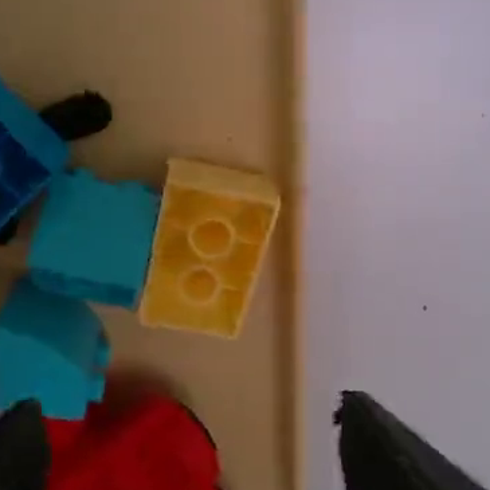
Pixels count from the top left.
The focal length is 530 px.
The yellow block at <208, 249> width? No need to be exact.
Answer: 3 centimetres
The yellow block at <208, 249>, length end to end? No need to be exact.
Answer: 5 centimetres
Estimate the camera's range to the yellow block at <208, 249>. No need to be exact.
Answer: 15 centimetres
